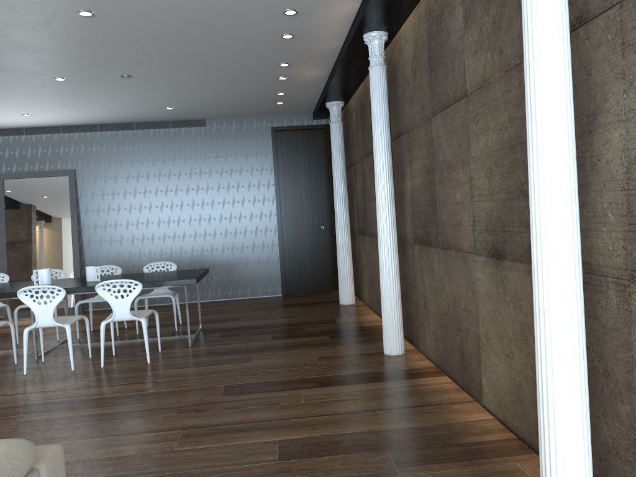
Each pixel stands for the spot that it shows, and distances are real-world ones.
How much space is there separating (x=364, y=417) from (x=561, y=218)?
2.04m

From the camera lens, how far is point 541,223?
6.70 ft

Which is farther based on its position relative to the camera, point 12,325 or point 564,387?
point 12,325

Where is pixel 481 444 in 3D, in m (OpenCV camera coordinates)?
(0.90, 1.13, 3.03)

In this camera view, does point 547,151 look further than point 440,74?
No

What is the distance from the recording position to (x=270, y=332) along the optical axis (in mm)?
6330

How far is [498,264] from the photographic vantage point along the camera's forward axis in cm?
317

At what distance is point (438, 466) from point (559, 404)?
38.5 inches

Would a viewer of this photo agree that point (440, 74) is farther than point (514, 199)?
Yes

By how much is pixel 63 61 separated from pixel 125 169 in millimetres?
3560

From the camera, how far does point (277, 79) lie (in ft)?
22.2

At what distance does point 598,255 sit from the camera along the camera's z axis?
2.20 meters

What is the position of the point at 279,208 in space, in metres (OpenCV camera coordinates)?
(-0.65, -0.50, 9.16)

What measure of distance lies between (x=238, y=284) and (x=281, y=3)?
5.57 meters

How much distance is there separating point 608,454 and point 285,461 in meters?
1.57

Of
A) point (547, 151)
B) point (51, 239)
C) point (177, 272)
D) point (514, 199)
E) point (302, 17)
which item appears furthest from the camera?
point (51, 239)

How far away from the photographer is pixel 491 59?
3078 mm

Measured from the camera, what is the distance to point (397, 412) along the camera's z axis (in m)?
3.58

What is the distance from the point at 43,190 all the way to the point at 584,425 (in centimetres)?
872

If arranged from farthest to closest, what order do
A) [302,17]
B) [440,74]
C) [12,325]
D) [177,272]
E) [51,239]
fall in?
[51,239] > [177,272] > [12,325] > [302,17] > [440,74]

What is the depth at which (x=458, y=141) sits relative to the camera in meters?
3.68

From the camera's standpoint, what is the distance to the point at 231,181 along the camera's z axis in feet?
29.8

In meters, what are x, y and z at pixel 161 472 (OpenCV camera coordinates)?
(-0.83, 1.25, 2.93)
